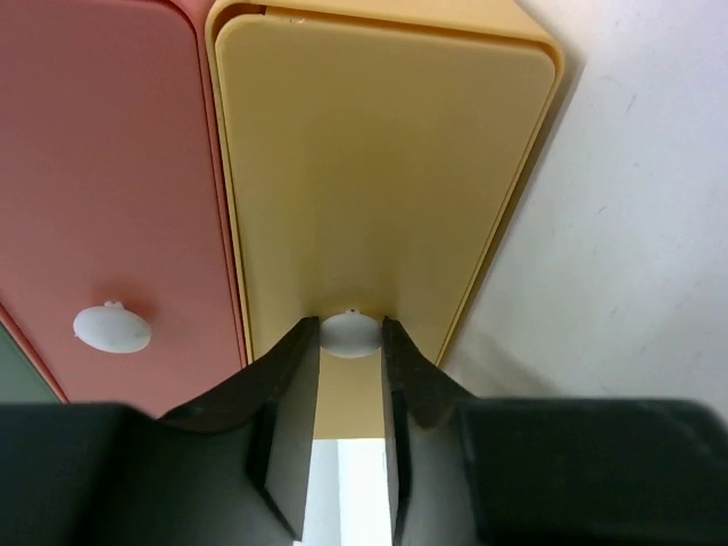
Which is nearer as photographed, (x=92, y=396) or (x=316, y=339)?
(x=316, y=339)

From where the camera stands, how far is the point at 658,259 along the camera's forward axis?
6.8cm

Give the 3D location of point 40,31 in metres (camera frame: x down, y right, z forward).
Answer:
(-0.043, -0.058, 0.078)

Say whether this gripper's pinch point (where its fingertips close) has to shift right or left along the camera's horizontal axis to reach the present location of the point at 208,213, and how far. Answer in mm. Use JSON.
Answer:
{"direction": "left", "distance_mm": 32}

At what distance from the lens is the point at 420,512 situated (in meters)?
0.060

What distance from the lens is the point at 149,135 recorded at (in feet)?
0.304

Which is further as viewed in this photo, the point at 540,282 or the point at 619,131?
the point at 540,282

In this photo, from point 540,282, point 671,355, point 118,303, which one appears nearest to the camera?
point 671,355

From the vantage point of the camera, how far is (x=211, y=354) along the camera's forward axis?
152 millimetres

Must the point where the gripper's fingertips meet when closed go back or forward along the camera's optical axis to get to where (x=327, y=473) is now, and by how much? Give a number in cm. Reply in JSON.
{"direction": "forward", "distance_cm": 57.0}

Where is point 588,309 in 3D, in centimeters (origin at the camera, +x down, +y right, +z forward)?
(0.7, 4.2, 8.5)

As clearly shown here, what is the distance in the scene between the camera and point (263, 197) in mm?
107

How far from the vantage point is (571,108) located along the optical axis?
93 mm

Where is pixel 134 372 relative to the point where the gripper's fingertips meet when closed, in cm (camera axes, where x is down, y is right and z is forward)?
(1.7, -7.6, 0.8)

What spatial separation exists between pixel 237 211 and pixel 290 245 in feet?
0.055

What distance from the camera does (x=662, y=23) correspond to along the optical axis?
6.9cm

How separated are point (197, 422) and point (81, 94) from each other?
6.8cm

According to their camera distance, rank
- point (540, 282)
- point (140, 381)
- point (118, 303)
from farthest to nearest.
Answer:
1. point (140, 381)
2. point (118, 303)
3. point (540, 282)

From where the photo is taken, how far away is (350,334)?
0.142 meters

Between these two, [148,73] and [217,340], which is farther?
[217,340]

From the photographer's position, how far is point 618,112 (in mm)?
78

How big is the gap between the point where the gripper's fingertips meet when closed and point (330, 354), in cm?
1.4

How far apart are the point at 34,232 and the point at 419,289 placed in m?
0.102

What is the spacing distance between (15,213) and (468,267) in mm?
116

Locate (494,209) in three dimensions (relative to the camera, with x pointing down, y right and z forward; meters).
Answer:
(-0.016, 0.032, 0.115)

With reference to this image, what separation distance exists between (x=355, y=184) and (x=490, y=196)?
0.112ft

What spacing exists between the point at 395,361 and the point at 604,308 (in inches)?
1.78
